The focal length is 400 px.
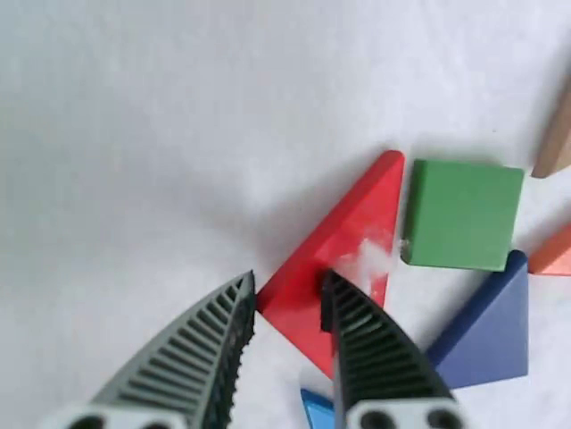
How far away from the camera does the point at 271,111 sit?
4.46 inches

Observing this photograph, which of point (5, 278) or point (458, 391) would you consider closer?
point (5, 278)

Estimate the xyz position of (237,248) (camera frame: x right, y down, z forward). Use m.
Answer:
(-0.015, 0.010, 0.126)

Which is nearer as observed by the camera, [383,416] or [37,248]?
[383,416]

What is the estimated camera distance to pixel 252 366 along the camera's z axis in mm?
138

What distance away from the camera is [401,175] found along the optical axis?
116 mm

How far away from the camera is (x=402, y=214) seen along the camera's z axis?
0.128 metres

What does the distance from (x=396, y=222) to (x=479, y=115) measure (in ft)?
0.129

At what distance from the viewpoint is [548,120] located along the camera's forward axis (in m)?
0.121

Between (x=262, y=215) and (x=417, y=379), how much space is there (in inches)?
2.44

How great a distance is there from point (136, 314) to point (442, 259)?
0.099 meters

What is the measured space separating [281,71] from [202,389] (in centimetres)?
8.1

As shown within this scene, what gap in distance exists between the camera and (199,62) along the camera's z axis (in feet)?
0.357

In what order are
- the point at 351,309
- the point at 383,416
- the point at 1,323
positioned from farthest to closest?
the point at 1,323 > the point at 351,309 > the point at 383,416

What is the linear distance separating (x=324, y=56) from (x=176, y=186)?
0.056 meters

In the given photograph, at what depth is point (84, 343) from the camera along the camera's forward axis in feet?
0.428

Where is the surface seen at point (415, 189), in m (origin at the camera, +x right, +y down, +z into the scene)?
(0.040, -0.008, 0.123)

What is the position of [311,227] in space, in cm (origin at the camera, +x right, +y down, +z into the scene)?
(0.8, 0.4, 12.6)

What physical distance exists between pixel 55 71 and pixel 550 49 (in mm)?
138

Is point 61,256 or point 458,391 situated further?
point 458,391

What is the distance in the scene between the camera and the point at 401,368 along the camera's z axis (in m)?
0.088

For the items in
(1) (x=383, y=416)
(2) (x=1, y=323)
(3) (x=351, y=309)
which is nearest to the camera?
(1) (x=383, y=416)

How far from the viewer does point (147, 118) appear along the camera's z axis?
113 mm
